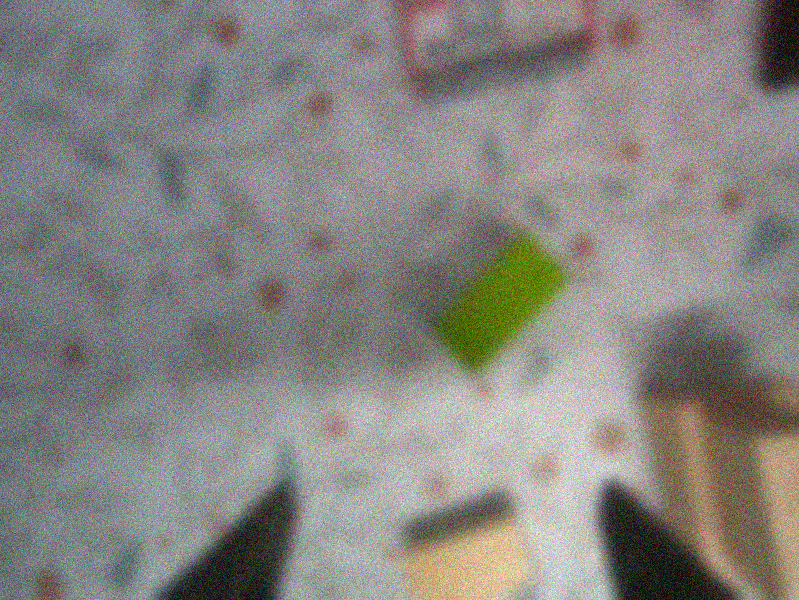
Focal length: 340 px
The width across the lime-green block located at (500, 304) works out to 3.0 centimeters.
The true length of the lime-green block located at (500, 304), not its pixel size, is 6.0 centimeters.
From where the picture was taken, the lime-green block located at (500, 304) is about 15.7 centimeters away.
